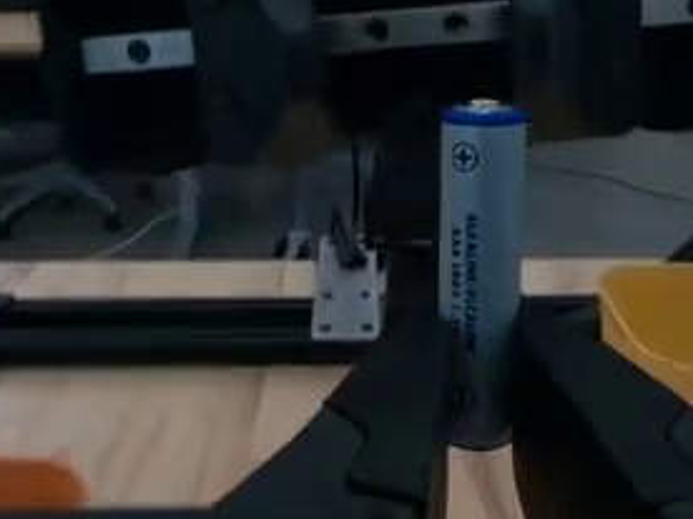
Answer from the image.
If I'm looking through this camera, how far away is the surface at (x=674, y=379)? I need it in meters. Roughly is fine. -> Roughly 0.5 metres.
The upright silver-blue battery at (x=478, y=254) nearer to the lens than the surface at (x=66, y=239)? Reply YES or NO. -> YES.
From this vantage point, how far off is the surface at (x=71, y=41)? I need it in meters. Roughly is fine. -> The camera is 0.2 metres from the surface at (x=71, y=41).
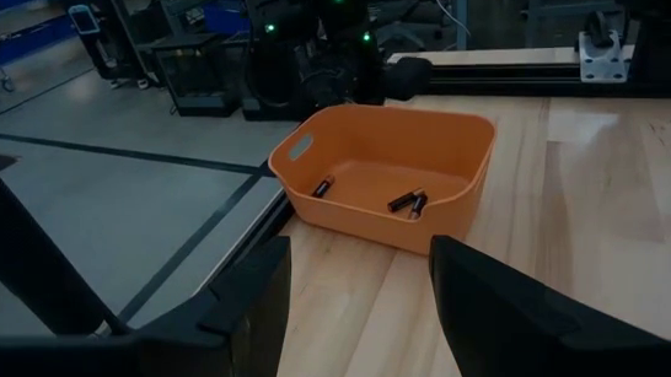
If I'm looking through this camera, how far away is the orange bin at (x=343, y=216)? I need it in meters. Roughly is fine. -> Roughly 0.4 metres.
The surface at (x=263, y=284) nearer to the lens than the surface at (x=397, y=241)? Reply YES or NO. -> YES.
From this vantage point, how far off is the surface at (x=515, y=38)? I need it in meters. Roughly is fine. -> The camera is 2.8 metres from the surface at (x=515, y=38).
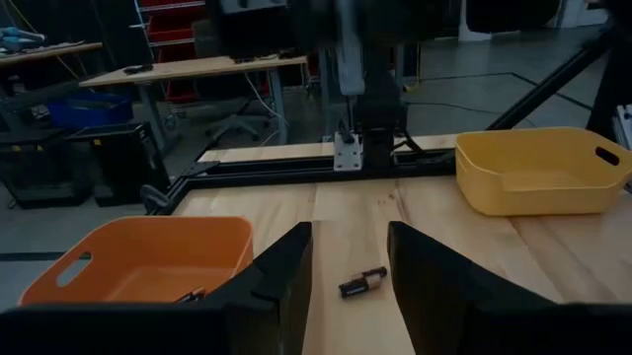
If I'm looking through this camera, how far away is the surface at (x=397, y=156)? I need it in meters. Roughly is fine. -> Roughly 0.6 metres.
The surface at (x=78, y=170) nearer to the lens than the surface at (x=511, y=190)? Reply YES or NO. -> NO.
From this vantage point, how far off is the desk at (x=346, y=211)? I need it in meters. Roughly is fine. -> The camera is 0.5 metres from the desk at (x=346, y=211).
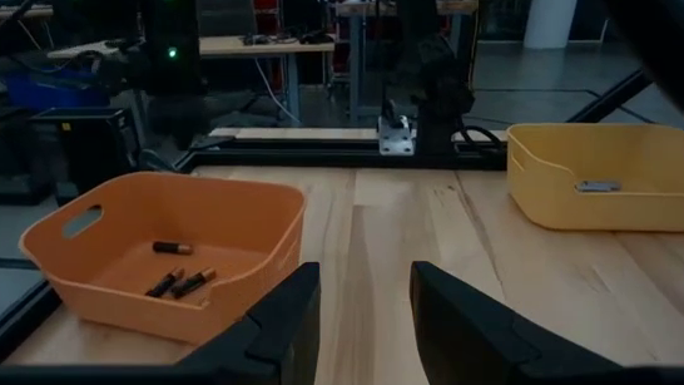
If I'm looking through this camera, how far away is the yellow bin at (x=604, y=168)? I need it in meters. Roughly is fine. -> Roughly 0.6 metres.
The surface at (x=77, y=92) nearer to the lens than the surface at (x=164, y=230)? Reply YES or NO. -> NO.
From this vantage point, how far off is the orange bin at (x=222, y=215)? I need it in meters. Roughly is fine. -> The camera is 0.4 metres from the orange bin at (x=222, y=215).
